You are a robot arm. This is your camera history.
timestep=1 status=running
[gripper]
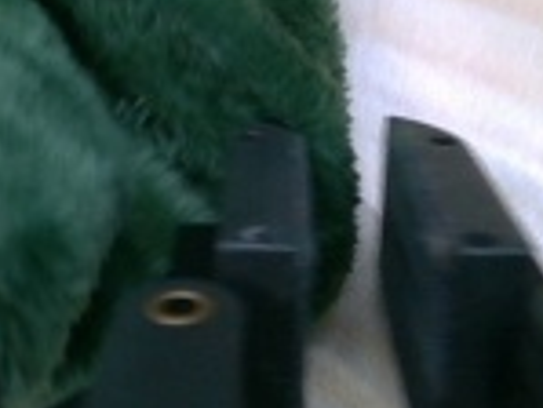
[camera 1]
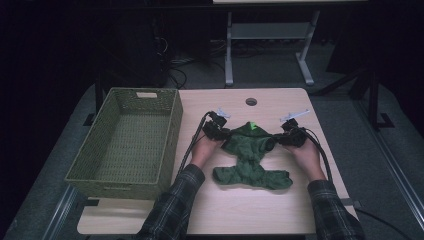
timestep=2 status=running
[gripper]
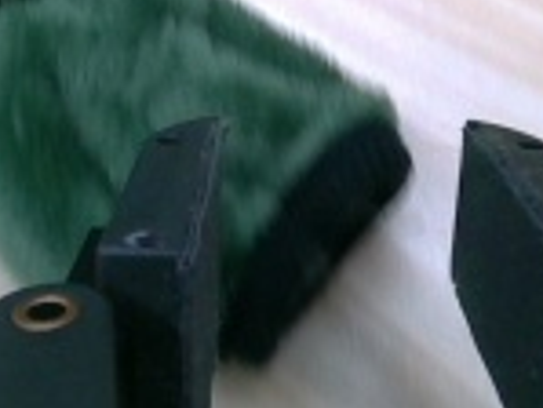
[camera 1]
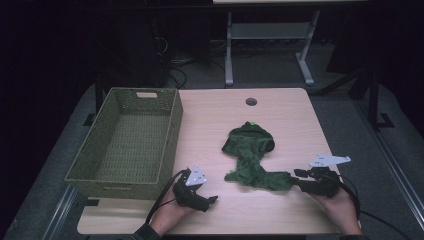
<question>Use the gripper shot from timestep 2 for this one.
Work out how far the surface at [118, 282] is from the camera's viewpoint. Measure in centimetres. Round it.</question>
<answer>7</answer>
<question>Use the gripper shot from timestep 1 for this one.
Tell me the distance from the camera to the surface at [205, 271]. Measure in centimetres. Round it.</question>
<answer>8</answer>
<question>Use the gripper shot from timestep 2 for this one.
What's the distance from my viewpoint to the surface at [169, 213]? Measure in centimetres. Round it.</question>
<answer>8</answer>
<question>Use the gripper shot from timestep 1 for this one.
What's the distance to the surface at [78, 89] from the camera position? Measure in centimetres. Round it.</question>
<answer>10</answer>
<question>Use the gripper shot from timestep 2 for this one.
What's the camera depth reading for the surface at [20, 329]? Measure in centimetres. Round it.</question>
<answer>7</answer>
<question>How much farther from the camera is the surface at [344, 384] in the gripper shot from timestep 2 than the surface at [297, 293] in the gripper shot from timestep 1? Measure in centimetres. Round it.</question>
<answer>6</answer>
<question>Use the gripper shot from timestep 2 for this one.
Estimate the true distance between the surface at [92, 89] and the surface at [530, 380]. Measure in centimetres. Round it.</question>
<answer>8</answer>
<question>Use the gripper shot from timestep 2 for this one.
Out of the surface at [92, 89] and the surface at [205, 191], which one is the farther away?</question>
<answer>surface at [92, 89]</answer>
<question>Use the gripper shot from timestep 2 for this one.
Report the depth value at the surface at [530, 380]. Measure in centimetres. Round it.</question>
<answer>8</answer>
